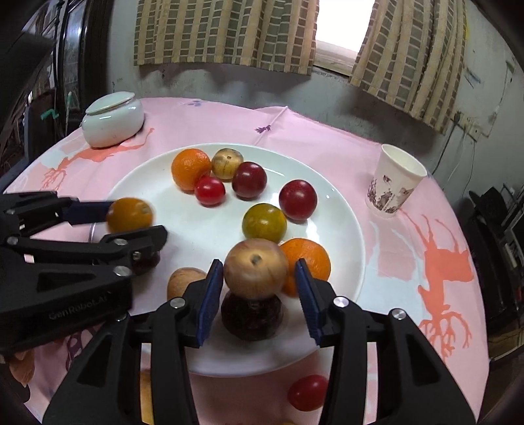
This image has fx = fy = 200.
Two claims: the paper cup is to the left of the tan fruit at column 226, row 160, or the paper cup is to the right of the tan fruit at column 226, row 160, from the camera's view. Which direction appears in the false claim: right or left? Left.
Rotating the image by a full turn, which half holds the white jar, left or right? Left.
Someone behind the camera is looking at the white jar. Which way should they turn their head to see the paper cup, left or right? Right.
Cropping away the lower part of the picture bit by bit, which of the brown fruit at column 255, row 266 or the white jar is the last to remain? The white jar.
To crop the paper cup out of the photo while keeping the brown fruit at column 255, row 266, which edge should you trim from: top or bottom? Top.
